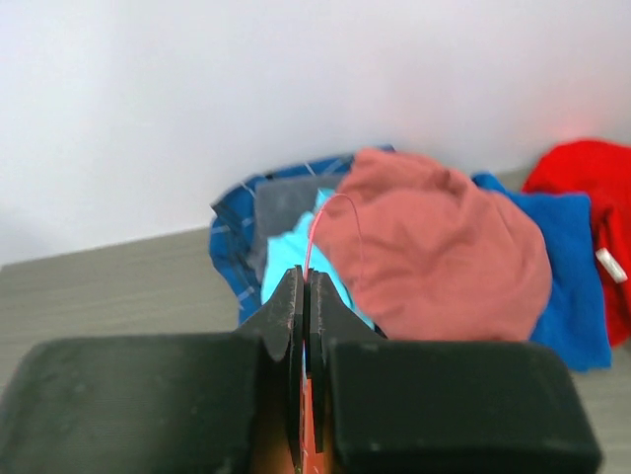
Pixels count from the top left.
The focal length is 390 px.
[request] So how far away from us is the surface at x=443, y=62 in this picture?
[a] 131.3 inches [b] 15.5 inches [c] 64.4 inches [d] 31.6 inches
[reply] [b]
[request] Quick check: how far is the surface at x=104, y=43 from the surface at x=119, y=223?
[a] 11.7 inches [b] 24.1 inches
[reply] [a]
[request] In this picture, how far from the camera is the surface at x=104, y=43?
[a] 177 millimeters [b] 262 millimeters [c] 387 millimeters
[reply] [c]
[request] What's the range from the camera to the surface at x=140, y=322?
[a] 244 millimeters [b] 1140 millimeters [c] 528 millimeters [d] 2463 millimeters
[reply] [c]
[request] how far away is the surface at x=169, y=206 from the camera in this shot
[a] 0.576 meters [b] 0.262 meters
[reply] [a]
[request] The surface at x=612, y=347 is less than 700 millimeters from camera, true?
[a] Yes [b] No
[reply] [a]
